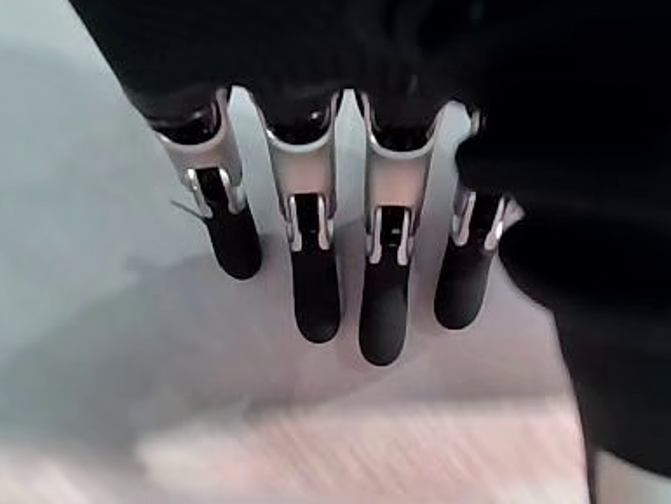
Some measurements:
farther from lens, pixel (279,302) or pixel (415,131)	pixel (279,302)
pixel (386,323) z-depth	15 centimetres
distance from camera to pixel (314,349)	17 centimetres
pixel (239,75) depth (from camera)	9 centimetres
measured depth of pixel (267,262)	18 centimetres
pixel (633,443) camera range	7 centimetres
